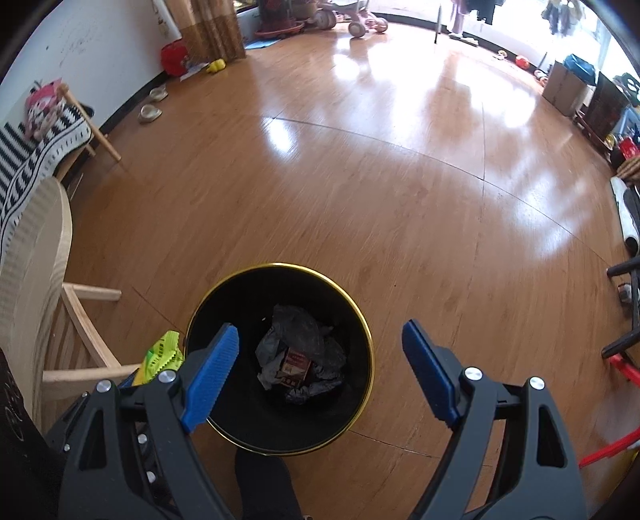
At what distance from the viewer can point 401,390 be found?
46.8cm

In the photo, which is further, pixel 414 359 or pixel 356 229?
pixel 356 229

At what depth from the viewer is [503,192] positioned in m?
0.639

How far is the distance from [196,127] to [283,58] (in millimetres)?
808

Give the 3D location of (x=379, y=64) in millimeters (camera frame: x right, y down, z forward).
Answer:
(334, -1133, 1040)

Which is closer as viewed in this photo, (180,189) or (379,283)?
(379,283)

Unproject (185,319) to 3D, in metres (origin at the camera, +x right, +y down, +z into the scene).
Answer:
(-0.359, 0.150, 0.567)

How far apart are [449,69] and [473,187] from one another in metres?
1.084

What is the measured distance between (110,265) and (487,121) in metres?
1.697

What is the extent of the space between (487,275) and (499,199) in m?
0.292

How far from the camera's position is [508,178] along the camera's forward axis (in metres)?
0.662

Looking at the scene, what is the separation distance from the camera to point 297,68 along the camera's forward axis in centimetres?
107.1

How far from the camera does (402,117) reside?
0.806m

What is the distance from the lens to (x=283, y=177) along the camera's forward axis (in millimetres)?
718

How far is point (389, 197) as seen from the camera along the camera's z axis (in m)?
0.655

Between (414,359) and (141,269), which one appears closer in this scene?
(414,359)

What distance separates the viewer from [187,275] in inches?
24.27

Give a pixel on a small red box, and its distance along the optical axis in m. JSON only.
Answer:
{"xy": [294, 366], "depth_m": 0.446}
